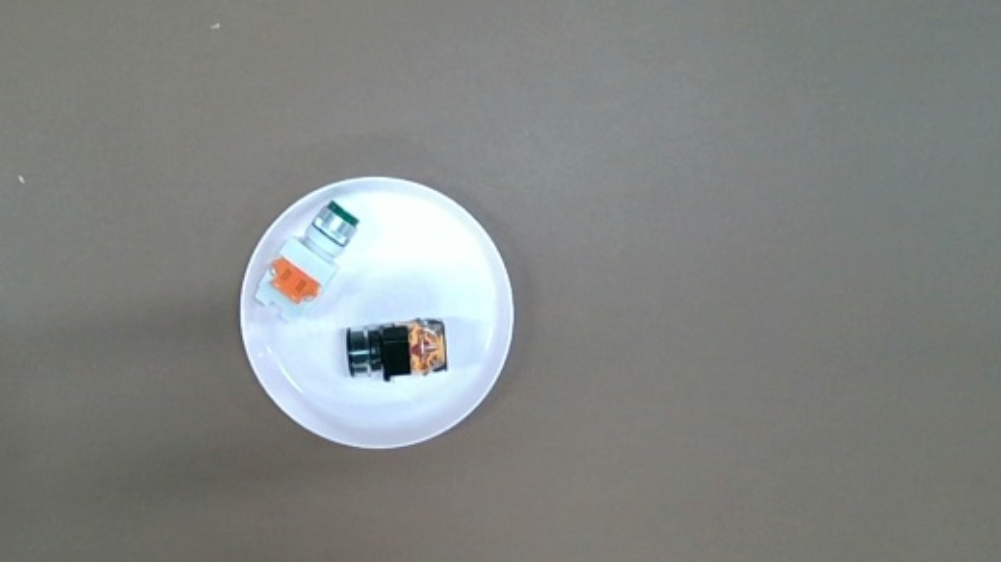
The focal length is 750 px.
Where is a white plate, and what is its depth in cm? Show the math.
Location: (420, 258)
Edges: (241, 312), (513, 312)
Size in pixels = 513 - 241 = 272 px
Actual size ~ 18.4 cm
Distance from the camera = focal length * actual size / size in pixels = 750 * 18.4 / 272 = 50.7 cm
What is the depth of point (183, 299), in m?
0.515
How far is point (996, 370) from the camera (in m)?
0.531
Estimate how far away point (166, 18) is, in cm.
48.0
